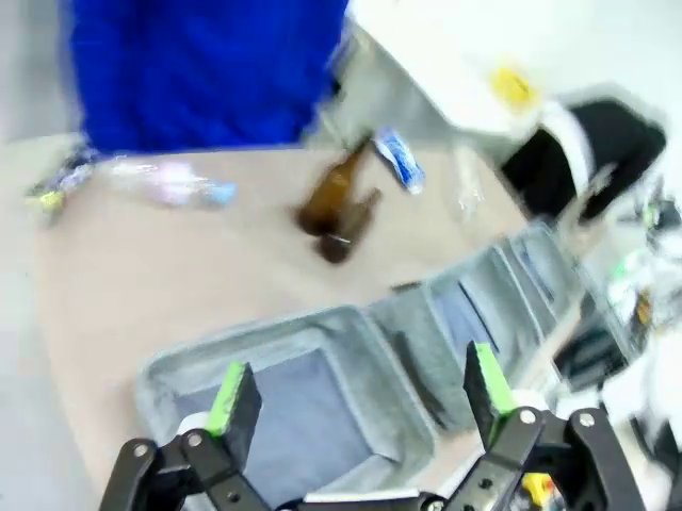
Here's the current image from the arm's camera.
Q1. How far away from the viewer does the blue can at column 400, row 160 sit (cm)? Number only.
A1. 79.9

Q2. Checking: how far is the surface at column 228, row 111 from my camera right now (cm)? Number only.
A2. 57.4

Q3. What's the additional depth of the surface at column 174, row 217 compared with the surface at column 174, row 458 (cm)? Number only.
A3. 39.4

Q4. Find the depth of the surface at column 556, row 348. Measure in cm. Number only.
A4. 82.6

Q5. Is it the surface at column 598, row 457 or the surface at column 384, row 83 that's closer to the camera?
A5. surface at column 598, row 457

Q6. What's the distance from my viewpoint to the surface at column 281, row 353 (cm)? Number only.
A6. 45.5

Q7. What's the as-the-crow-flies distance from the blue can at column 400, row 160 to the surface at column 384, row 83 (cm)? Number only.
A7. 159.9

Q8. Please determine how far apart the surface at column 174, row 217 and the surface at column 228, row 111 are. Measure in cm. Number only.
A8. 21.0

